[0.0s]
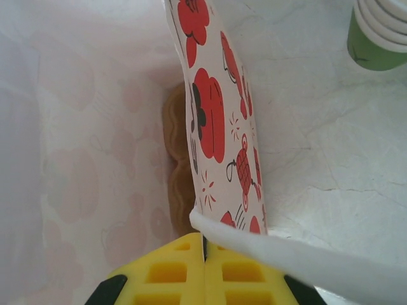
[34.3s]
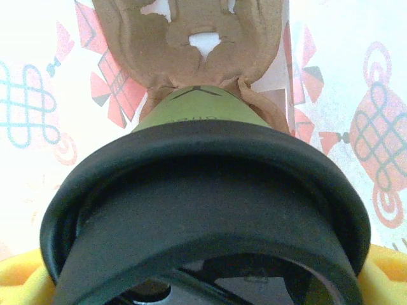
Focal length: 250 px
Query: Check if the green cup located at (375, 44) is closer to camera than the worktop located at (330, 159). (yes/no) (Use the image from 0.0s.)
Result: Yes
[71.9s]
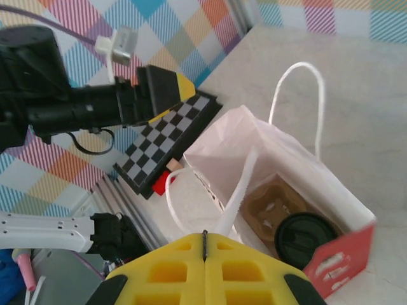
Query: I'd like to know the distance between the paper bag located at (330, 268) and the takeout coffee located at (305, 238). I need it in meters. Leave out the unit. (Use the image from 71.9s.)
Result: 0.074
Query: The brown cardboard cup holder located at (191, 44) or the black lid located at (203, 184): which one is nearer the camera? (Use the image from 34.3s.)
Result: black lid
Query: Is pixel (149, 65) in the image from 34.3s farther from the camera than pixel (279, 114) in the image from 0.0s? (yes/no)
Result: No
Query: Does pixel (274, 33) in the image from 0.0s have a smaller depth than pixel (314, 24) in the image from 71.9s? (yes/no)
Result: Yes
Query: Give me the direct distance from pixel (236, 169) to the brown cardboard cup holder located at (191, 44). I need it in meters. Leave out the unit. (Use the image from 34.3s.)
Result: 0.156
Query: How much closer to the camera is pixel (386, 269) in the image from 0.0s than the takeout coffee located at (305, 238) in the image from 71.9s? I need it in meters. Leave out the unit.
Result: 0.076
